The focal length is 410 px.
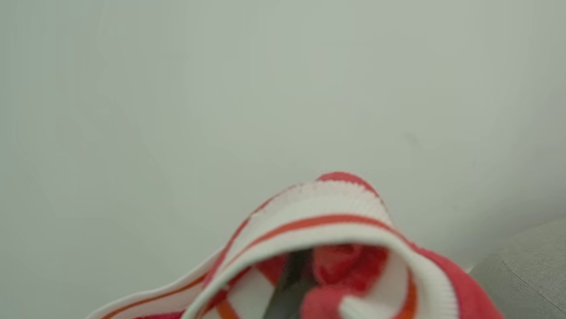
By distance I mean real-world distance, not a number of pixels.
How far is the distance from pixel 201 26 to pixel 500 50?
1.758ft

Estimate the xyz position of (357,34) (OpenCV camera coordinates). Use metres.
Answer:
(0.117, -0.195, 0.641)

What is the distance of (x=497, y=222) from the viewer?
0.903m

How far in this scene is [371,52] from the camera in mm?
658

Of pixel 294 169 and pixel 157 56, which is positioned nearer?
pixel 157 56

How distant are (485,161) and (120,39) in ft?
2.324

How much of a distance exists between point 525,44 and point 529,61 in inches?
1.55

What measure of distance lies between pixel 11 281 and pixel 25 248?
0.061m

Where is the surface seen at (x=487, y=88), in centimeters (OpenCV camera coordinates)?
(39.4, -13.8, 75.4)

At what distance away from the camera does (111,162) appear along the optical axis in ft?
1.964

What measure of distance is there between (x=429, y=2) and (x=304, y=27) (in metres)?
0.218

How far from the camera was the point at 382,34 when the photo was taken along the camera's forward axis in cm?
65.3

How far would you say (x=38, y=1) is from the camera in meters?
0.512

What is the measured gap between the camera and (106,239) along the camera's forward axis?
63.4 centimetres

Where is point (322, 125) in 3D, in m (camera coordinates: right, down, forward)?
(0.067, -0.056, 0.678)

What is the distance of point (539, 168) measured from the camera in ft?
2.888

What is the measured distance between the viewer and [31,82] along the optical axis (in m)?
0.538

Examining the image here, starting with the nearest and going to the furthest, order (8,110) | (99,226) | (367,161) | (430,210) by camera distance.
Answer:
1. (8,110)
2. (99,226)
3. (367,161)
4. (430,210)

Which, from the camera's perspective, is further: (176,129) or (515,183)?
(515,183)

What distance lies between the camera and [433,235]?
0.849m

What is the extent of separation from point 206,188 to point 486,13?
56.8 cm

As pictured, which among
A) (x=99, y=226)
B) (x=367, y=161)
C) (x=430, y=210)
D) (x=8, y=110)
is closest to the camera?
(x=8, y=110)

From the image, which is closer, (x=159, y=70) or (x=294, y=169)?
(x=159, y=70)
